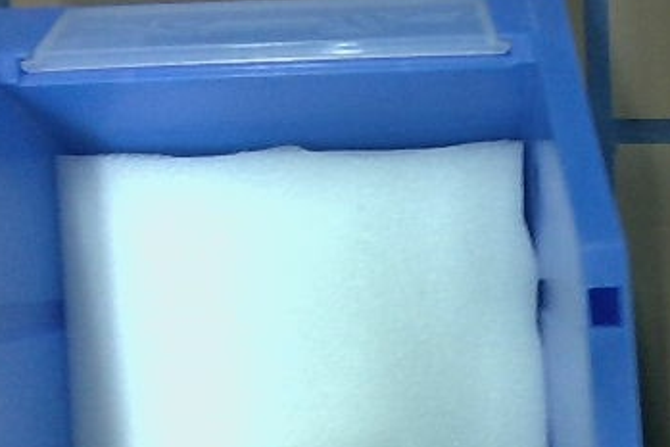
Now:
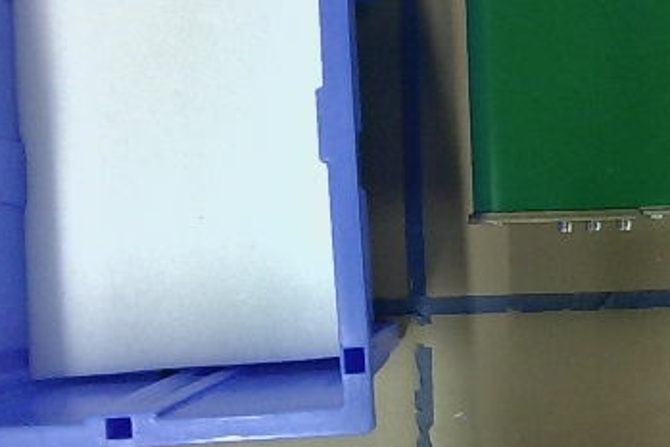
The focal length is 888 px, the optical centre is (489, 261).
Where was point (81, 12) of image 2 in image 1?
[165, 348]
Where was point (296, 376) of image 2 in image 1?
out of view
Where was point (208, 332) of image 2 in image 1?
out of view
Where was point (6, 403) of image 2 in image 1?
out of view
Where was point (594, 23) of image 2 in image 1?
out of view
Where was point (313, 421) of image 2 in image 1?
out of view
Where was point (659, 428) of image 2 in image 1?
out of view
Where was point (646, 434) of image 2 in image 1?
out of view
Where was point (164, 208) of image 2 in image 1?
out of view
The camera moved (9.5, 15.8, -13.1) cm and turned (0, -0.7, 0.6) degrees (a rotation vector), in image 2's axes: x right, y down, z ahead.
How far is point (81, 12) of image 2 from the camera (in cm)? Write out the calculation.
Match in image 1: (165, 348)
Lens distortion: small
With the camera's turn undone = (165, 348) rotated by (0, 0.7, -0.6) degrees = (178, 351)
Disparity in y = 351 - 12 = 339 px
Pixels from centre = 351 - 261 = 90 px
Depth = (focal length * move down - pixels from centre * move ahead) / disparity = (888 * 15.8 - 90 * (-13.1)) / 339 = (14030.4 - (-1179)) / 339 = 15209.4 / 339 = 44.9 cm
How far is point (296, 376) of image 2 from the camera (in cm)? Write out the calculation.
Match in image 1: out of view, so can't triangulate
Depth: about 43.2 cm
